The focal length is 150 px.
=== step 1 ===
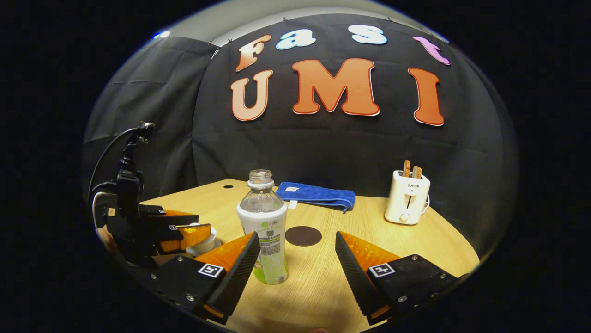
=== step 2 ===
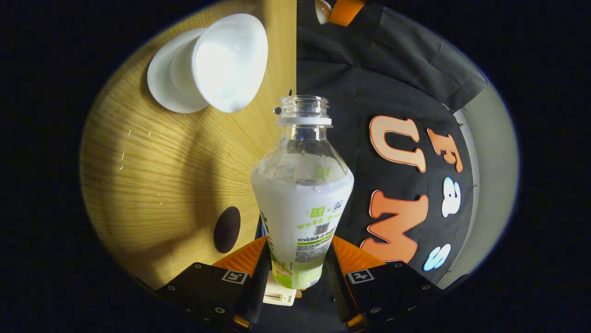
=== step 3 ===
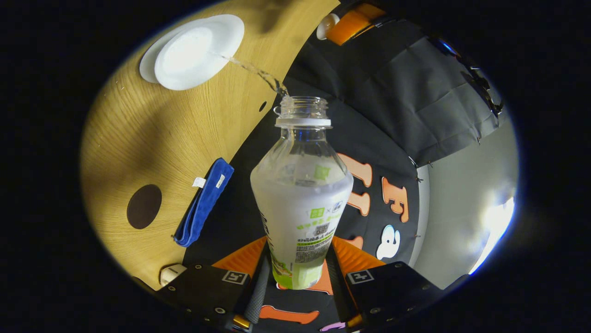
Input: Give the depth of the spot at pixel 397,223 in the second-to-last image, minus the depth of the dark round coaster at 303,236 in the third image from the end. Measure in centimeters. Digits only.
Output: 13.0
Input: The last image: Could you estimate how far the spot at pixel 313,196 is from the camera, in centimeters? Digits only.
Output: 5.6
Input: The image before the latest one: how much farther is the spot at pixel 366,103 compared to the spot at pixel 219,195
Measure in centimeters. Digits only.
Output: 37.1
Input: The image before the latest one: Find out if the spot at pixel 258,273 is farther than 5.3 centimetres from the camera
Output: Yes
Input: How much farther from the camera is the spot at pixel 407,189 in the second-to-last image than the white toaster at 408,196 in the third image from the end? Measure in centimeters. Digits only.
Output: 17.5
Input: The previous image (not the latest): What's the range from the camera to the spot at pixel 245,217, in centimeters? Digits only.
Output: 30.0
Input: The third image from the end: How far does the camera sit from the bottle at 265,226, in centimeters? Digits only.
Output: 13.2
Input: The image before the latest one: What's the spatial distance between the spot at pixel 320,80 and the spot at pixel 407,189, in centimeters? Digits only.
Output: 67.9
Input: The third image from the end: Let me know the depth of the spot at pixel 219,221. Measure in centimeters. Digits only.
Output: 34.8
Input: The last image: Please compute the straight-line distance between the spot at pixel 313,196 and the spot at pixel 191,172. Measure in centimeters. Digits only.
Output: 33.3
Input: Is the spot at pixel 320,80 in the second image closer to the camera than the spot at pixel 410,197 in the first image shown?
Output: No
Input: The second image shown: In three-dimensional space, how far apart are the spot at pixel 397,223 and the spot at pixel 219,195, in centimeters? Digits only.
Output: 60.1
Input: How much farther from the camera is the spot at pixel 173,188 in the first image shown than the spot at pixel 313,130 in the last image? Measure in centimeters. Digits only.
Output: 68.0
